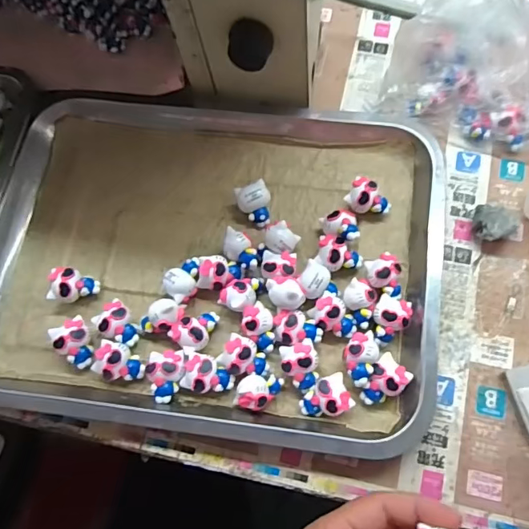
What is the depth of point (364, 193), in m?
0.353
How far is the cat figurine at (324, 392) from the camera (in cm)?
31.8
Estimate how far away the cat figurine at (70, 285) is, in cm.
35.3
